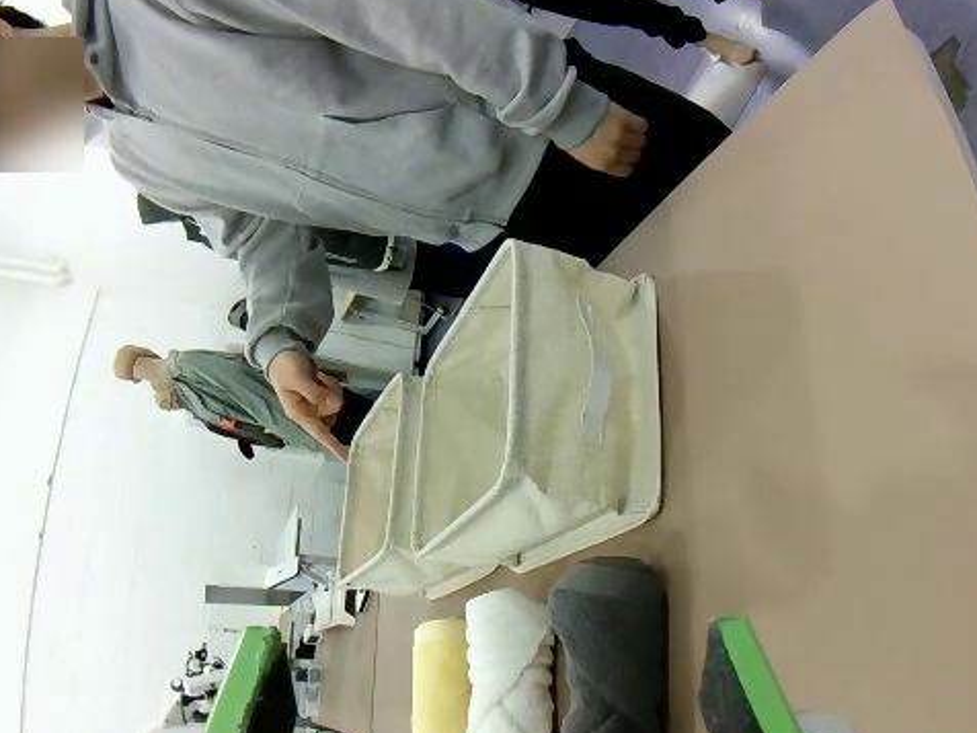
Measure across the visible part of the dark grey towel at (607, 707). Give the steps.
Real size ≈ 6.7 cm
Edges: (571, 707), (666, 707)
Apparent size = 666 - 571 = 95 px
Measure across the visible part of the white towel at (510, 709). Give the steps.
Real size ≈ 7.4 cm
Edges: (469, 709), (553, 709)
Apparent size = 553 - 469 = 84 px
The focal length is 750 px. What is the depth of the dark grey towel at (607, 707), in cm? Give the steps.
Depth = focal length · real size / apparent size = 750 · 6.7 / 95 = 52.9 cm
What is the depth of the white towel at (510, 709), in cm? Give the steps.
Depth = focal length · real size / apparent size = 750 · 7.4 / 84 = 66.1 cm
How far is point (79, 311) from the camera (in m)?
5.70
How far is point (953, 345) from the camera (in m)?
0.34
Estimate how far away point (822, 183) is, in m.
0.45
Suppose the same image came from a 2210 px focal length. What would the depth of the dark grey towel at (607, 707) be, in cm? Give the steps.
Depth = focal length · real size / apparent size = 2210 · 6.7 / 95 = 155.9 cm
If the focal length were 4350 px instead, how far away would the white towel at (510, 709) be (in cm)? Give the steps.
Depth = focal length · real size / apparent size = 4350 · 7.4 / 84 = 383.2 cm
